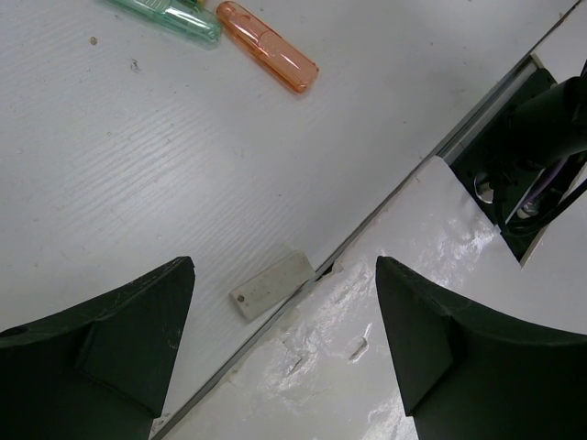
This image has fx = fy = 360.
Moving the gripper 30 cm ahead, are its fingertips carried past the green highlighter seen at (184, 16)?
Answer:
yes
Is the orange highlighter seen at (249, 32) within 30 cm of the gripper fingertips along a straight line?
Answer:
yes
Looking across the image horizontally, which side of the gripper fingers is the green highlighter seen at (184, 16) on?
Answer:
left
